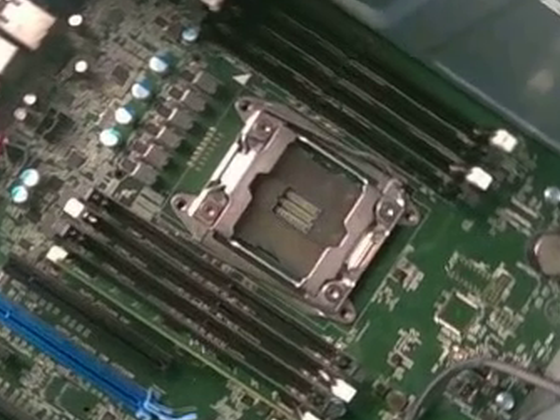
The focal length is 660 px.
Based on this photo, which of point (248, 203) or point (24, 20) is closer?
point (24, 20)

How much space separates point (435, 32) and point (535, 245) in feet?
0.375

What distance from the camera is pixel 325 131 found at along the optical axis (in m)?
0.320

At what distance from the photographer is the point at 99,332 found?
0.302m

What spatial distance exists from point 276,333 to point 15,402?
0.426ft

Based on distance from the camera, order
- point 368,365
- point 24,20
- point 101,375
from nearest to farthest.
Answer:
1. point 24,20
2. point 101,375
3. point 368,365

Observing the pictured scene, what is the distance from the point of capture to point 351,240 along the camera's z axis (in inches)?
12.50

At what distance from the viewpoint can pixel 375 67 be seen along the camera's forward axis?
1.052ft

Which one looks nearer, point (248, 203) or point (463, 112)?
point (248, 203)

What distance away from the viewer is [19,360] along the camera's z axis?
303mm

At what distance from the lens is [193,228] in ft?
1.020

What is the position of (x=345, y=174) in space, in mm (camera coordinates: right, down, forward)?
(30, -17, 321)

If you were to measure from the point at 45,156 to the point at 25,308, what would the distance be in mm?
74

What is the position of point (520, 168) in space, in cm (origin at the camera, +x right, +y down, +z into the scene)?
(11.4, -2.0, 33.6)

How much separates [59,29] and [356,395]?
0.226m

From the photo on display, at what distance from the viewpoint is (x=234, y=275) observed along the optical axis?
31.5 centimetres

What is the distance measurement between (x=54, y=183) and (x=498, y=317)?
0.223 meters

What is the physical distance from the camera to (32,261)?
11.88 inches

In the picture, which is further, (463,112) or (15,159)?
(463,112)

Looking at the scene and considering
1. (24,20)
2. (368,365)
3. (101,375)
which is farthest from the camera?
(368,365)

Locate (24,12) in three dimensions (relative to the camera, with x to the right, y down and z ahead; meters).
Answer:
(-0.111, -0.086, 0.271)

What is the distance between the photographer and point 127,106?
0.307 meters

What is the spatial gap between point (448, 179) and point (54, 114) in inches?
7.41
